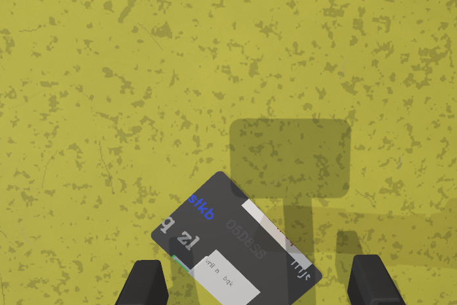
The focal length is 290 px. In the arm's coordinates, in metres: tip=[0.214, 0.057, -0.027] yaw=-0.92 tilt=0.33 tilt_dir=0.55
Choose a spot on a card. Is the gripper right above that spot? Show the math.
Card: pixel (235, 250)
Going straight down, the gripper lands at: (253, 238)
Offset right in the picture ≈ -0.011 m
Offset up in the picture ≈ -0.006 m
Picture right, in the arm's axes = (cos(yaw), sin(yaw)) = (cos(-0.92), sin(-0.92)) = (0.606, -0.796)
Picture up, in the arm's axes = (-sin(yaw), cos(yaw)) = (0.796, 0.606)
Move = offset right × picture right + offset up × picture up = -0.011 × (0.606, -0.796) + (-0.006) × (0.796, 0.606) = (-0.011, 0.005) m
New position = tip + move = (0.214, 0.057) + (-0.011, 0.005) = (0.203, 0.062) m
Distance to move = √((-0.011)² + 0.005²) = 0.012 m
Lined up (within 0.02 m)? 0.012 < 0.02, so yes
